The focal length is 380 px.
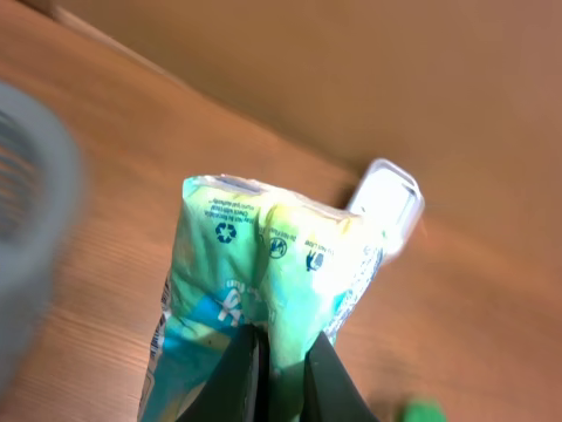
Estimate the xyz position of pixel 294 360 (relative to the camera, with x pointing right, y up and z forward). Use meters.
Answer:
(0.003, -0.032, 0.081)

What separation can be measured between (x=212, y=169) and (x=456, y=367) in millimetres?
491

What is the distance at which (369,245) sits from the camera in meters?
0.097

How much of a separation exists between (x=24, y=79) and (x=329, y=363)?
24.39 inches

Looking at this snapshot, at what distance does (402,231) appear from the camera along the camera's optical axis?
0.576 meters

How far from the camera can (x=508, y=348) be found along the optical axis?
0.649 m

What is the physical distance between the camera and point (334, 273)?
8.8cm

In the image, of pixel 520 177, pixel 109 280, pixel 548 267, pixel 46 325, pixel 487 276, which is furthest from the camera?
pixel 548 267

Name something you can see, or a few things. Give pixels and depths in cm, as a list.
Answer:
- pale green packet [253,253]: 9.4 cm

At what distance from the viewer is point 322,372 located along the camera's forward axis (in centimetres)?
7.0

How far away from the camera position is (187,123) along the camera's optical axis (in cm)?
59.1

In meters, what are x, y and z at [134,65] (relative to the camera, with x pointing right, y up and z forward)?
(-0.232, 0.230, 0.597)

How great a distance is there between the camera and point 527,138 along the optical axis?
52.6cm

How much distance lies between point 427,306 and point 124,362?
0.461m

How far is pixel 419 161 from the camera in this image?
2.062ft

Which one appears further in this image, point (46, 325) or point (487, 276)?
point (487, 276)

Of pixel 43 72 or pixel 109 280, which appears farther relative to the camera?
pixel 43 72

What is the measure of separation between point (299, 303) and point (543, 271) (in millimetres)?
858
